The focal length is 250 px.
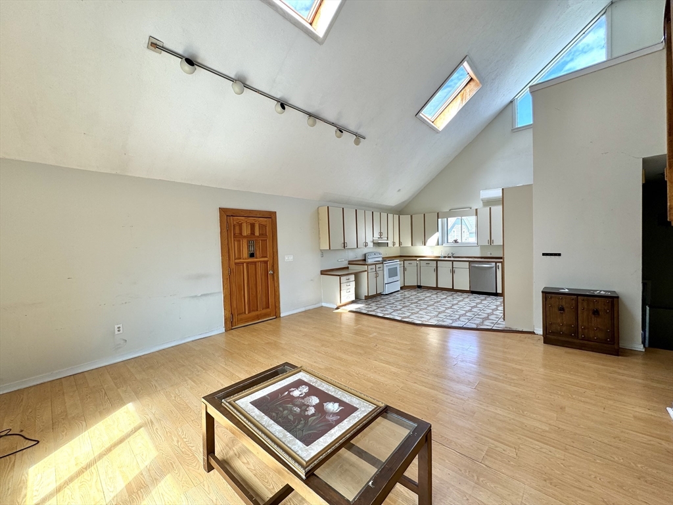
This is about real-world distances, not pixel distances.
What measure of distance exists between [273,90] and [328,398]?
3.22 m

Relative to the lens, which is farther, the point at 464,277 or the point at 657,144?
the point at 464,277

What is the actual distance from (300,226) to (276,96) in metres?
2.66

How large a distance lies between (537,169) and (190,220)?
496 centimetres

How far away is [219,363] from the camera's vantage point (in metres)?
3.04

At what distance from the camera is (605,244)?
307 cm

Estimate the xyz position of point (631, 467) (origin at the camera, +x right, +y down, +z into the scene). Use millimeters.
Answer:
(1700, 1239, 1464)

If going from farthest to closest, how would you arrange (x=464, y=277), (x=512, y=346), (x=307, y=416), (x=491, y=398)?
(x=464, y=277)
(x=512, y=346)
(x=491, y=398)
(x=307, y=416)

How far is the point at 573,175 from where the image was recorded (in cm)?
323

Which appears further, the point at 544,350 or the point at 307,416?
the point at 544,350

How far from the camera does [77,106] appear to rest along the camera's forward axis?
2449 mm

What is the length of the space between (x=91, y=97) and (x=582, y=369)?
553 centimetres

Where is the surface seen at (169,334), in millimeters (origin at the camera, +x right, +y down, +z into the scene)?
(-2364, 1157, 3596)

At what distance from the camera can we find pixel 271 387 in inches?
63.1

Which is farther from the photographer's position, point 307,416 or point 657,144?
point 657,144

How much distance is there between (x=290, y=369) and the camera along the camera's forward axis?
1869 millimetres

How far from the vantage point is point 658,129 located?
9.13 feet

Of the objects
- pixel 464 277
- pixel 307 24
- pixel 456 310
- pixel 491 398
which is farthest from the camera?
pixel 464 277

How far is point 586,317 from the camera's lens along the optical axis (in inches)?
117

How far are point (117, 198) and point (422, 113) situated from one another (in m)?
5.03

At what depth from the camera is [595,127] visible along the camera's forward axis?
3.11 meters

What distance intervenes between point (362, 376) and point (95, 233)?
350 centimetres

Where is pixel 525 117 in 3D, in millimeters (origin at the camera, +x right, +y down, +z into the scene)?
(4471, -3196, 6020)
